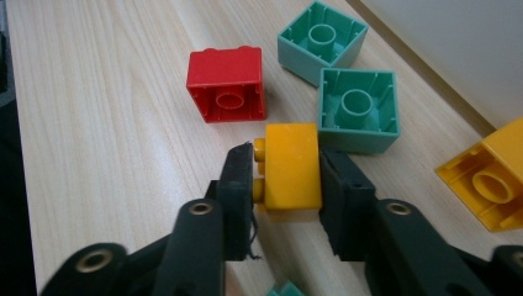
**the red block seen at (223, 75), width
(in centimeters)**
3.1 cm

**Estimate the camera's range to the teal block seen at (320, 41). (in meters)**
0.136 m

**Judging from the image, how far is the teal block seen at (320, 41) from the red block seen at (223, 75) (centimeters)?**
5.7 cm

